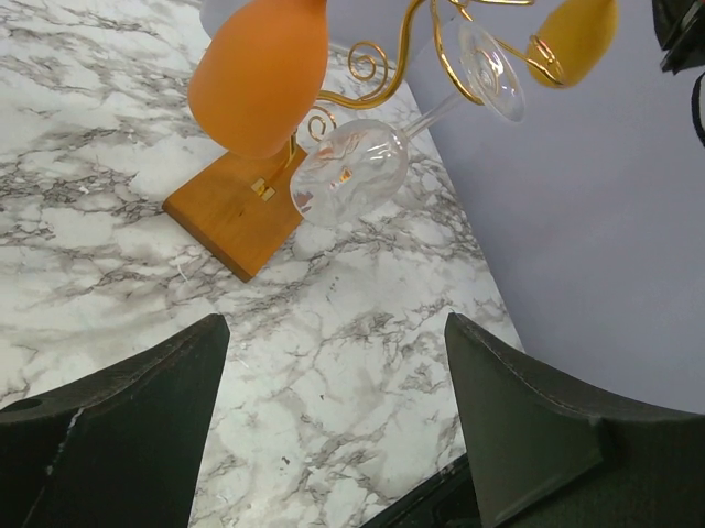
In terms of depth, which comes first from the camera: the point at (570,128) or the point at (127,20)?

the point at (127,20)

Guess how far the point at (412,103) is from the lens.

88.7 cm

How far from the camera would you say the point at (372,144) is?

31.4 cm

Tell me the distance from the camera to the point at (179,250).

44.6 cm

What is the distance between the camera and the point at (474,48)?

26.0 cm

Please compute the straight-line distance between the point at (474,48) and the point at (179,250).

33.6 cm

